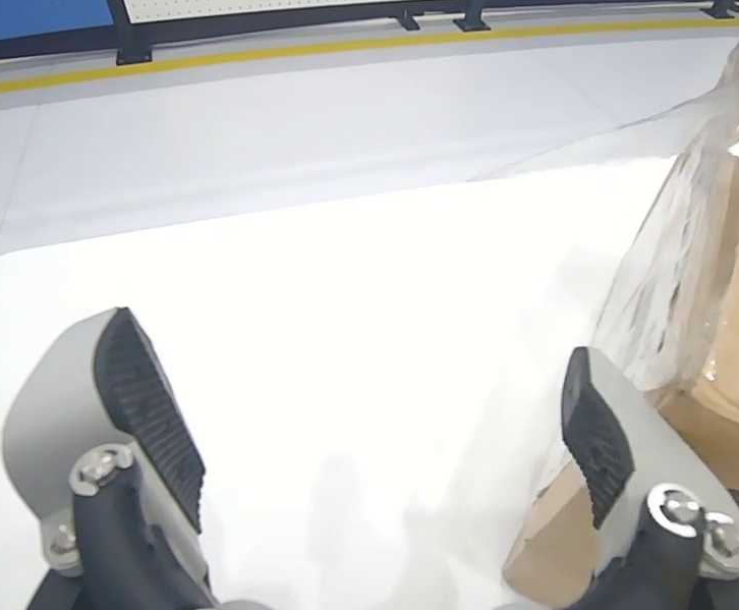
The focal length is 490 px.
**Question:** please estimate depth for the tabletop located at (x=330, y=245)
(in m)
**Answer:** The tabletop located at (x=330, y=245) sits about 0.351 metres away.

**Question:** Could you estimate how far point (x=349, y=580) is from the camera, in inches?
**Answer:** About 8.4 inches from the camera.

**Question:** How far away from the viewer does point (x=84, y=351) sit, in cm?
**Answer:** Somewhere near 9.1 centimetres.

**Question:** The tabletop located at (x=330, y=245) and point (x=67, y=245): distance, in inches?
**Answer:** Somewhere around 7.4 inches.

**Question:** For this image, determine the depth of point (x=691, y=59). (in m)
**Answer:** Looks like 2.158 metres.

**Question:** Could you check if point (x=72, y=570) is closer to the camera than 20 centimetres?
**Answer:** Yes

